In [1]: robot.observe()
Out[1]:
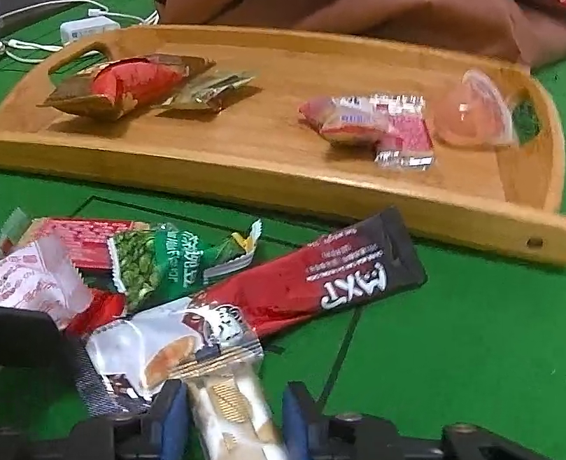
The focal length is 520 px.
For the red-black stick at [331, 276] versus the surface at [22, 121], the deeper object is the surface at [22, 121].
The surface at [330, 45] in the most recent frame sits 451 millimeters from the camera.
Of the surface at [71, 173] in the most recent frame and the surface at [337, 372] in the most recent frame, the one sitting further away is the surface at [71, 173] in the most recent frame.
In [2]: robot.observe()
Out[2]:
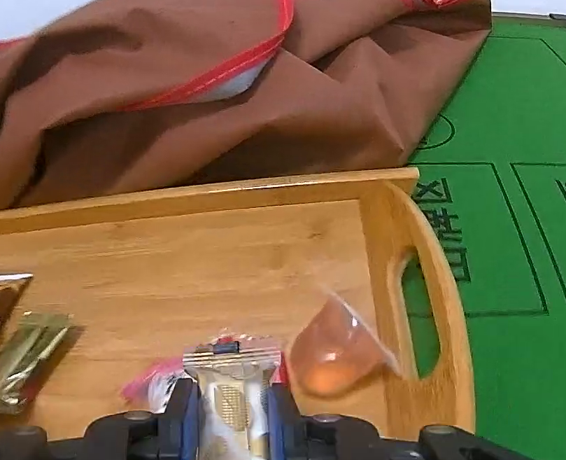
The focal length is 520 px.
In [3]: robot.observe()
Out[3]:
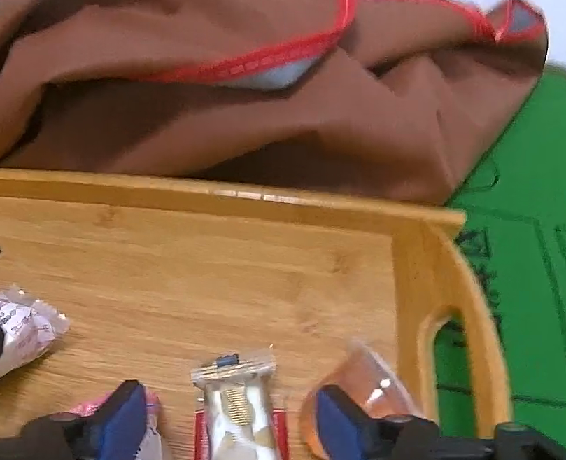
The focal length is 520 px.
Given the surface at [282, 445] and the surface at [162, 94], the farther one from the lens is the surface at [162, 94].
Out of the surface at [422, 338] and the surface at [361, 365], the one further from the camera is the surface at [422, 338].
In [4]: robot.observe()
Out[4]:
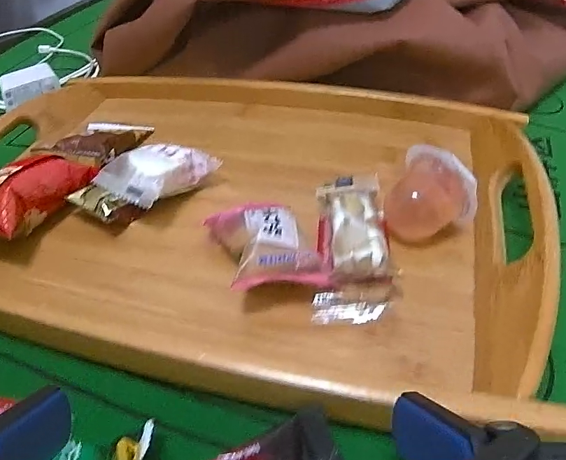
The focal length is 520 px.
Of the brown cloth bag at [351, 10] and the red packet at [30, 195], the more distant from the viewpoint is the brown cloth bag.
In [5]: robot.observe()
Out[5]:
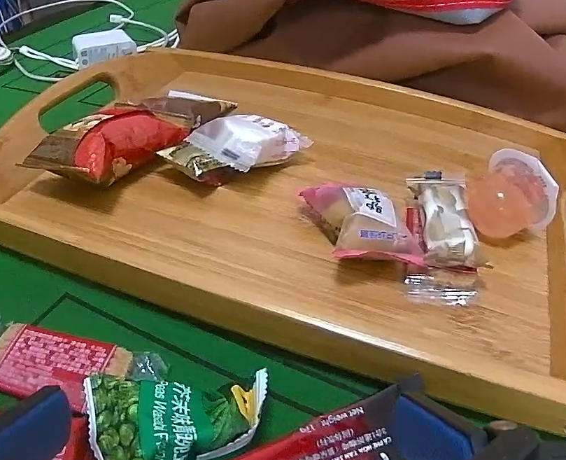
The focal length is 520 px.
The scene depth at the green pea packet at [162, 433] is 155 millimeters.
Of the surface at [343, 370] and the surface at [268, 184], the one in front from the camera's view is the surface at [343, 370].
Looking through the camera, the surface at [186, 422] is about 161 millimeters away.
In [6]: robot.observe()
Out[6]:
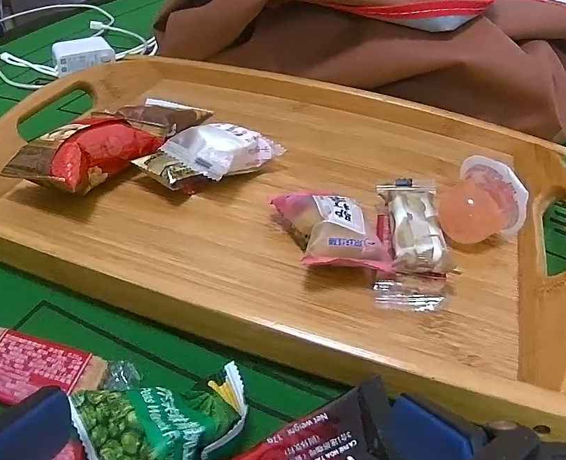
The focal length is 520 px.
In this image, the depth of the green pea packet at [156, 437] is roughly 156 millimeters.
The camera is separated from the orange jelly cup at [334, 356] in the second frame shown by 236 millimeters.
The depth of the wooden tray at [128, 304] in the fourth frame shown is 242 millimeters.
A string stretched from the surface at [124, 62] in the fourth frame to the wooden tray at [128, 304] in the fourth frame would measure 259 millimeters.
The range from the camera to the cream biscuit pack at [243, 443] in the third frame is 173 millimeters.
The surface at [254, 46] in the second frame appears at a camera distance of 335 millimeters.
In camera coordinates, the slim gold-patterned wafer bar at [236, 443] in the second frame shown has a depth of 122 millimeters.
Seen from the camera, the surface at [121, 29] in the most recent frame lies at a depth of 619 millimeters.
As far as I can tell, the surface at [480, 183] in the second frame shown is 378 millimeters from the camera.
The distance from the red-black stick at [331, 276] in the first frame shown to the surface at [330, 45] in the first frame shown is 304 millimeters.
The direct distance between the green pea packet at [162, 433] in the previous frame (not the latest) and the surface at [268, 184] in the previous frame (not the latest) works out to 173 millimeters.
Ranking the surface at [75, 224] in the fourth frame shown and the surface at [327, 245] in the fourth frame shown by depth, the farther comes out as the surface at [75, 224] in the fourth frame shown.
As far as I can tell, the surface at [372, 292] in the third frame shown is 270 millimeters from the camera.
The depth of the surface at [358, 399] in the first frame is 179 millimeters.
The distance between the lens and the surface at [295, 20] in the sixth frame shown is 397 millimeters.
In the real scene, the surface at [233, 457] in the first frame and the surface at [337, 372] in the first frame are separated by 73 millimeters, point to point.
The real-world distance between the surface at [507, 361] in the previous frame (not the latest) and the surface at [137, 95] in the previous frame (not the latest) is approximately 324 millimeters.
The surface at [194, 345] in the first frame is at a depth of 167 millimeters.
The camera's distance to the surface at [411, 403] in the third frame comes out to 170 millimeters.
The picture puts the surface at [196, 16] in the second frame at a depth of 372 millimeters.
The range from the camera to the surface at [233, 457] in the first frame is 124 millimeters.
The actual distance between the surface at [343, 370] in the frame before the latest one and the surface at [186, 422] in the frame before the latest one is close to 77 millimeters.
